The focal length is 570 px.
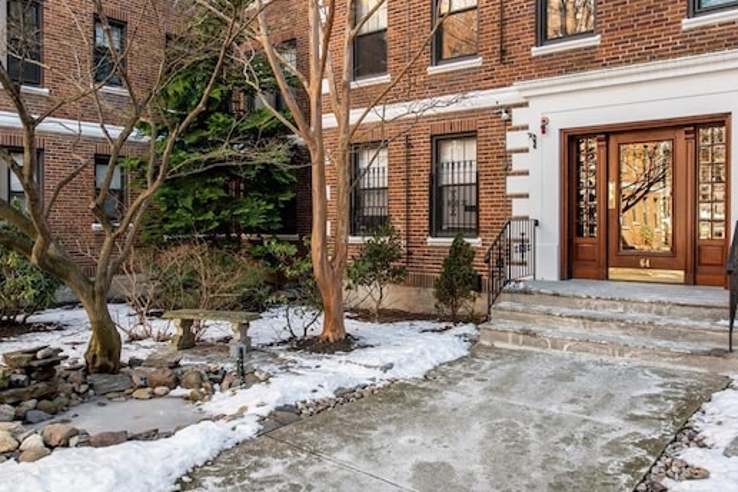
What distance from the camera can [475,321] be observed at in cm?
900

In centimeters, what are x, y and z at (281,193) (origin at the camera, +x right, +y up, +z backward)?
(-183, 110, -1200)

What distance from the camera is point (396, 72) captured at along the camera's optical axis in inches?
419

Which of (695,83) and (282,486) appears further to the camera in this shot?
(695,83)

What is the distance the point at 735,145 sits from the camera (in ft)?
23.8

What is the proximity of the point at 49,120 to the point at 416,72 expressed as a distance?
24.8ft

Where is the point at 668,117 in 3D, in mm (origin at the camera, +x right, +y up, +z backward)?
(4185, 1787, -7769)

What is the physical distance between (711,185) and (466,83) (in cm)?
418

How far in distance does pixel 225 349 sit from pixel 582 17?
7.23m

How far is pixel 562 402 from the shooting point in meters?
5.19

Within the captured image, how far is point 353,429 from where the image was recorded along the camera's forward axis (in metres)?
4.64

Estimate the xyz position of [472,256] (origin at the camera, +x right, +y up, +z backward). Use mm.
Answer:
(1665, -171, -9059)

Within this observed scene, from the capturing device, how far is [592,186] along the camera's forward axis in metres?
8.72

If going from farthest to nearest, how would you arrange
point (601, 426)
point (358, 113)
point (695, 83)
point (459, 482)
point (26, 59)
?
point (358, 113), point (695, 83), point (26, 59), point (601, 426), point (459, 482)

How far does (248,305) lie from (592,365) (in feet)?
21.6

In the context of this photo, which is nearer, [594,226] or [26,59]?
[26,59]

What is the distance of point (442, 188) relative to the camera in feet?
33.9

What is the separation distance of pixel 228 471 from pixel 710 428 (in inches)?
144

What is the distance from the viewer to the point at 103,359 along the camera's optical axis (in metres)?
6.03

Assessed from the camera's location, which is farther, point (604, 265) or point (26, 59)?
point (604, 265)

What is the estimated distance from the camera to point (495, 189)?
9.50 meters

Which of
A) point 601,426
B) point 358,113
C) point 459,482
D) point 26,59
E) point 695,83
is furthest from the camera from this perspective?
point 358,113

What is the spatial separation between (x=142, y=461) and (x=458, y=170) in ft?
24.7
